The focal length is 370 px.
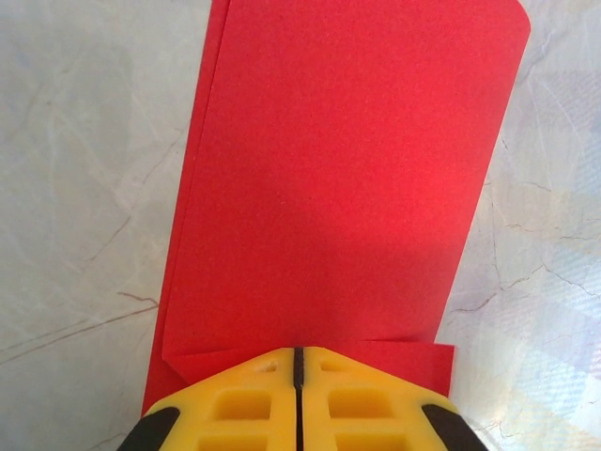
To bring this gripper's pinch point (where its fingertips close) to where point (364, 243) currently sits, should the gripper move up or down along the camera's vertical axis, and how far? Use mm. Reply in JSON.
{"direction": "up", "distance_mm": 31}

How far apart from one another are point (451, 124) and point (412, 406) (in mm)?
77

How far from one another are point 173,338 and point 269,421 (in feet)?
0.088

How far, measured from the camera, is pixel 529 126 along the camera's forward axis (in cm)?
12.8

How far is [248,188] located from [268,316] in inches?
1.21

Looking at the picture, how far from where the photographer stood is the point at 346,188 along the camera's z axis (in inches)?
3.51

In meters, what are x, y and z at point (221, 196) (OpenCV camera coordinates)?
(-0.014, -0.006, 0.072)

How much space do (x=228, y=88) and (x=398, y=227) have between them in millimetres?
60

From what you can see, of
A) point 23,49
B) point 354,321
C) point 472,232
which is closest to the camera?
point 23,49

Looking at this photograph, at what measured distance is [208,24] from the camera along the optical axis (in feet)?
0.202

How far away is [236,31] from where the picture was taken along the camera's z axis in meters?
0.065

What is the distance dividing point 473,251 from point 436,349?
0.037 meters

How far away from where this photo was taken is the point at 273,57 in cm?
7.0

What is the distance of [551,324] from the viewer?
19.4 cm

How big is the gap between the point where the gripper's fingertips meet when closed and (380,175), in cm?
5.3

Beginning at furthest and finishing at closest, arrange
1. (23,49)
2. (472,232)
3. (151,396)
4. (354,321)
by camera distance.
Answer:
1. (472,232)
2. (354,321)
3. (151,396)
4. (23,49)

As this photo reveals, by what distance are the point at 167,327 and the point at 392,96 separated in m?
0.073

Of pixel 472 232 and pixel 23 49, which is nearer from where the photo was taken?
pixel 23 49

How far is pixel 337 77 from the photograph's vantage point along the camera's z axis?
0.260 ft

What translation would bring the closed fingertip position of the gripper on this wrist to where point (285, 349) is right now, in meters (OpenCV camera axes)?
(-0.003, -0.006, -0.006)

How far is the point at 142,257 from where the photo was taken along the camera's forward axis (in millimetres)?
66

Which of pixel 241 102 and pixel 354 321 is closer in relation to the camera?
pixel 241 102

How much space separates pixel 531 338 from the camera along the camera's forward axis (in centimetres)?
18.2

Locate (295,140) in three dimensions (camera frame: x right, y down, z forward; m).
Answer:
(0.000, -0.018, 0.078)

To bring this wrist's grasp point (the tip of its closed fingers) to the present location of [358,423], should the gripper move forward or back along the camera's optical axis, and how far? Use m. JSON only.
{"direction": "back", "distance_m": 0.035}

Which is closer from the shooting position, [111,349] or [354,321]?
[111,349]

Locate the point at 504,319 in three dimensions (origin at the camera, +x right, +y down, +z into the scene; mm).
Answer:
(91, 40, 158)
